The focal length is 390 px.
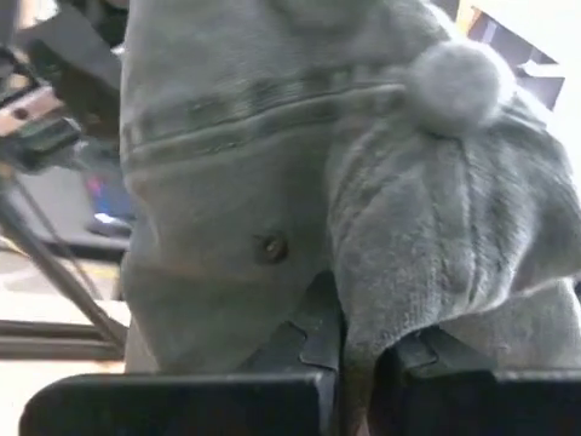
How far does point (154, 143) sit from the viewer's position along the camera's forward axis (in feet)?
0.33

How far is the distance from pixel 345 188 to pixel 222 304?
1.80 inches

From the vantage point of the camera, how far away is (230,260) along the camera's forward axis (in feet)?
0.33

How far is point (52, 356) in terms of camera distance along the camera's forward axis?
0.59m

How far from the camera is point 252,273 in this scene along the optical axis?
0.328 ft

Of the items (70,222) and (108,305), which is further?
(70,222)

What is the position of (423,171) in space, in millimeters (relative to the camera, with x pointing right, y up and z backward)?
(28, 10, -81)

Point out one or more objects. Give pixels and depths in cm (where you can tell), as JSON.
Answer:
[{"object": "hat", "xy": [328, 207]}, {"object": "fuzzy round pompom", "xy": [458, 84], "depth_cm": 8.2}]

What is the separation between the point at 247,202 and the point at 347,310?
37mm

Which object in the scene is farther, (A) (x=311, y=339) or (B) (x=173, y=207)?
(B) (x=173, y=207)

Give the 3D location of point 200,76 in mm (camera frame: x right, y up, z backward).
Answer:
(-22, 35, -99)

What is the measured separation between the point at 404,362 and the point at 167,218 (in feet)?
0.22

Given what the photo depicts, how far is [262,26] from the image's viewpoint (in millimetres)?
98

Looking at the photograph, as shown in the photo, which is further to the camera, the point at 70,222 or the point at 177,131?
the point at 70,222

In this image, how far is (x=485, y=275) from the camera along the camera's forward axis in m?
0.08

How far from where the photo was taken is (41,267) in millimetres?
547

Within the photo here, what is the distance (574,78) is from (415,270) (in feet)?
11.53

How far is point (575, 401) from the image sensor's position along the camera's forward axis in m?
0.03
